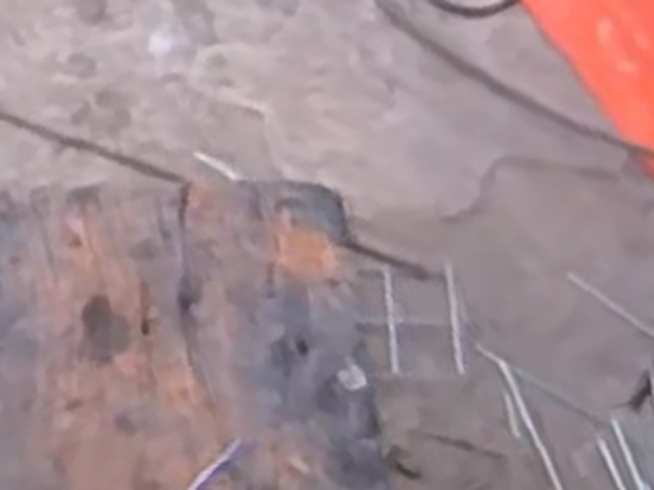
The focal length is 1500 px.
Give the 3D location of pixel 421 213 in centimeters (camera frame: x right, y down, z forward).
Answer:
(8.4, -2.8, 138.4)

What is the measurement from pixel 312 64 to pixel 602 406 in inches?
16.99

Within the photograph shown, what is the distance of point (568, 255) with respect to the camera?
140.1cm

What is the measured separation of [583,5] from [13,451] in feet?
2.757

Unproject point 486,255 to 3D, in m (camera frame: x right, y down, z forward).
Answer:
(0.142, 0.010, 1.378)

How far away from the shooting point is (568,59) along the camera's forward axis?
59.21 inches

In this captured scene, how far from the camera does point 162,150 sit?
1.369m

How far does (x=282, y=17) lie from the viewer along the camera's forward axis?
1496 millimetres

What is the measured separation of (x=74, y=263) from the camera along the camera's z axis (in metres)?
0.861

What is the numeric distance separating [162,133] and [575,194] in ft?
1.281

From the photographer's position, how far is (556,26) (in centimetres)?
150.2

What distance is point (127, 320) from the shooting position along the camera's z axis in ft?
2.784

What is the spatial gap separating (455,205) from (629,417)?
24.6 centimetres

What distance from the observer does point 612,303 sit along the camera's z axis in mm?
1378

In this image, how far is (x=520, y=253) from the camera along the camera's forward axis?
54.69 inches

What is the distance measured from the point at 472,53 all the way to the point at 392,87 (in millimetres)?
88

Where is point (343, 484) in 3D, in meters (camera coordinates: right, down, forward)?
(0.009, 0.131, 0.817)
